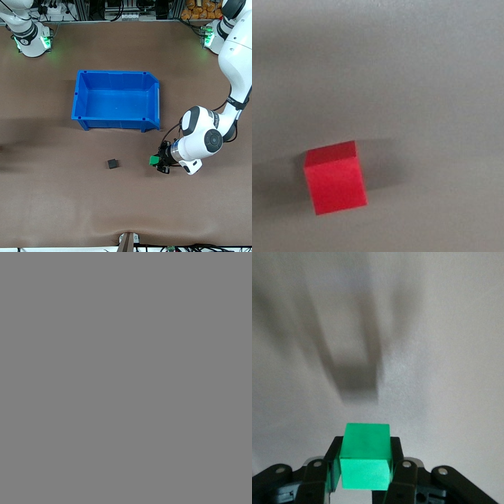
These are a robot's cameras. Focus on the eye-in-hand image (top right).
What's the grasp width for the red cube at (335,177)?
The breadth of the red cube at (335,177) is about 1.4 inches.
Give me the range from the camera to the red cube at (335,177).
The camera depth at the red cube at (335,177) is 11.0 inches.
